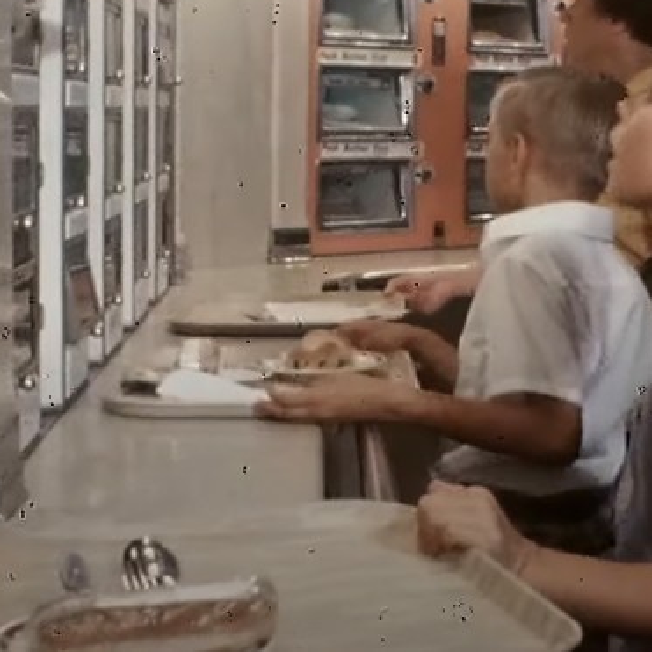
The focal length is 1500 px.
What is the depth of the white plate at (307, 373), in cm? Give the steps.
Edge pixels: (266, 367), (385, 366)
Physical size ≈ 17.8 cm
Apparent size = √((385 - 266)² + (367 - 366)²) = 119 px
Depth = focal length × physical size / apparent size = 1500 × 17.8 / 119 = 224.4 cm
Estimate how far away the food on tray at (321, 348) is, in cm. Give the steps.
Edge pixels: (288, 354), (356, 350)
Physical size ≈ 10.2 cm
Apparent size = √((356 - 288)² + (354 - 350)²) = 68 px
Depth = focal length × physical size / apparent size = 1500 × 10.2 / 68 = 225.0 cm
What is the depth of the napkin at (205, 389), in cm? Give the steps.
Edge pixels: (156, 387), (269, 397)
Physical size ≈ 15.8 cm
Apparent size = √((269 - 156)² + (397 - 387)²) = 113 px
Depth = focal length × physical size / apparent size = 1500 × 15.8 / 113 = 209.7 cm
